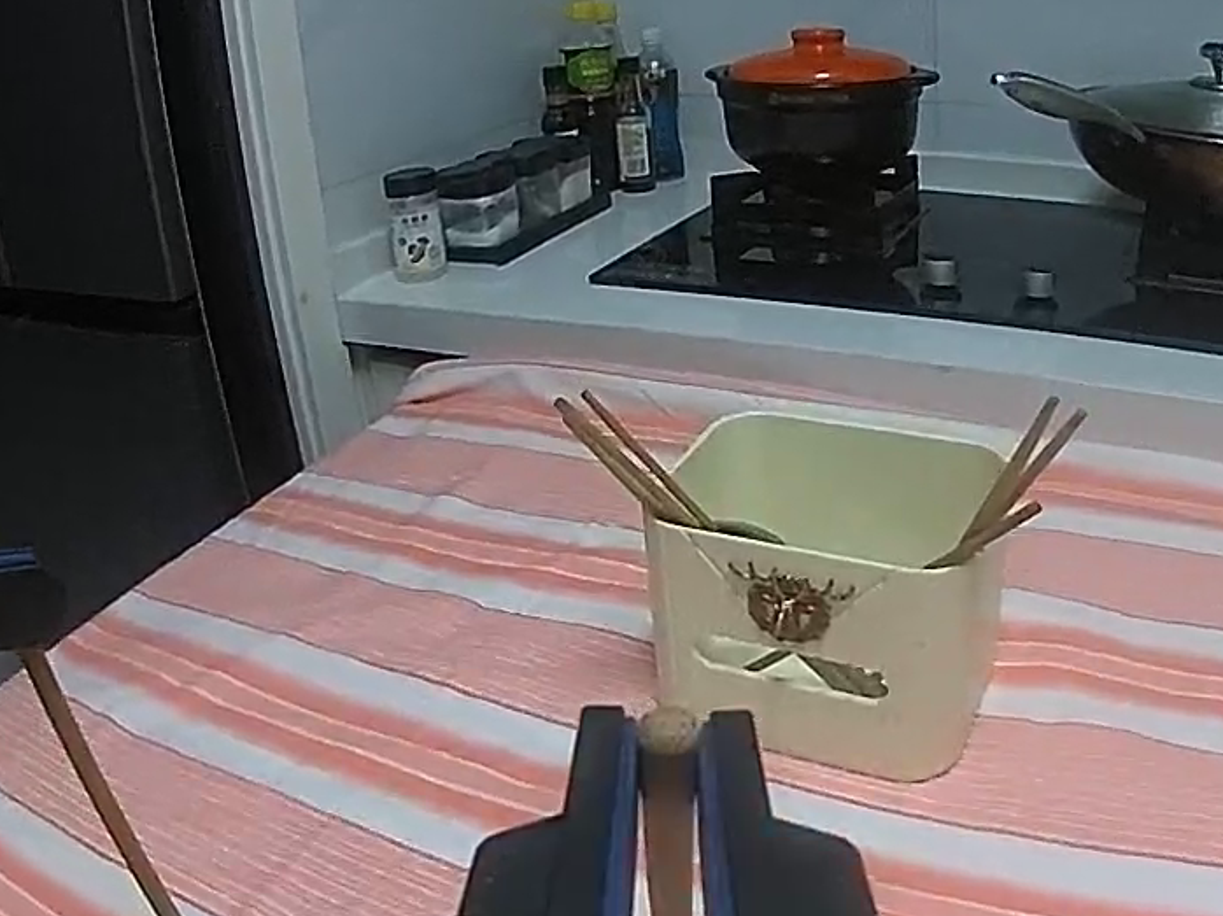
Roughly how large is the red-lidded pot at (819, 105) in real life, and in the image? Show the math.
Actual span ≈ 20.1 cm
Edge pixels: (721, 99), (919, 99)
Apparent span = 919 − 721 = 198 px
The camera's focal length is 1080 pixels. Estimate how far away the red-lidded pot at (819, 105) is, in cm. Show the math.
Depth = focal length × actual span ÷ apparent span = 1080 × 20.1 ÷ 198 = 109.6 cm
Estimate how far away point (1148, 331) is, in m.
0.82
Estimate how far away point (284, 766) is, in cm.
52.8
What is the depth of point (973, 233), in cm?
109.6
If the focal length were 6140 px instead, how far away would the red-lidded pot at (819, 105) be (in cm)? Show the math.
Depth = focal length × actual span ÷ apparent span = 6140 × 20.1 ÷ 198 = 623.3 cm
